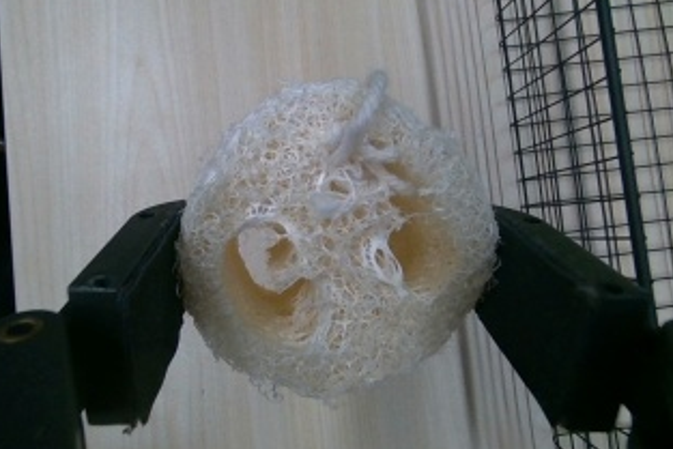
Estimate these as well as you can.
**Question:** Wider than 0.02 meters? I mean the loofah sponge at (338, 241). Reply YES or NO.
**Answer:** YES

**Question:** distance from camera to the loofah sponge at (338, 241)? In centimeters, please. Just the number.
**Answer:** 7.3

